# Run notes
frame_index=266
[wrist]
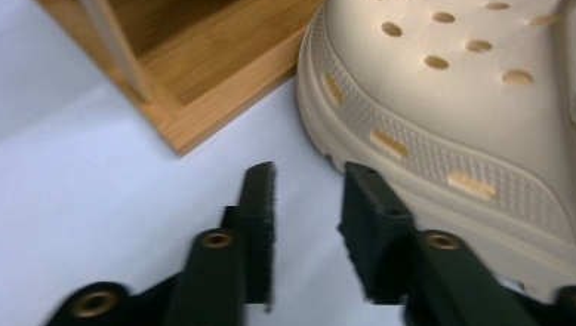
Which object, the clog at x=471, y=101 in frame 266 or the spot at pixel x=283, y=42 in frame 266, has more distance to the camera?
spot at pixel x=283, y=42 in frame 266
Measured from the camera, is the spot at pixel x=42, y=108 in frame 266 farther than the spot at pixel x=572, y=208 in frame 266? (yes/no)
Yes
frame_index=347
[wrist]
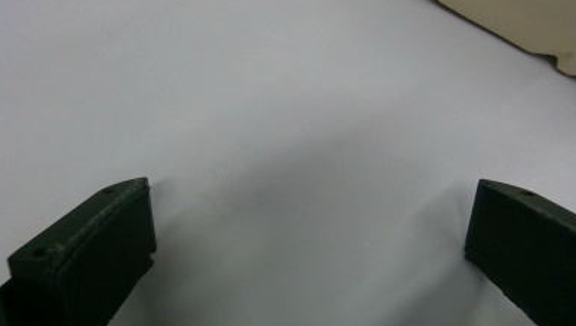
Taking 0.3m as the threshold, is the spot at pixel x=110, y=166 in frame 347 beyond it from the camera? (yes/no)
No
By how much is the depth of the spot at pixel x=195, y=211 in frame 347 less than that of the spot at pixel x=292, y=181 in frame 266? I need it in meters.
0.047
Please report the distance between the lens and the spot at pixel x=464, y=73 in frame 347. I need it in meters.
0.161
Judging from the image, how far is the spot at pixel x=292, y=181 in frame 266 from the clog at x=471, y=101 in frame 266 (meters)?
0.090
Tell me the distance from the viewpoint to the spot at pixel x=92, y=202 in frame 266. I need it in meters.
0.164
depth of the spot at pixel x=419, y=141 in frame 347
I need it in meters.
0.143
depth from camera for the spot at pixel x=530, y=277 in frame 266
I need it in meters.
0.128
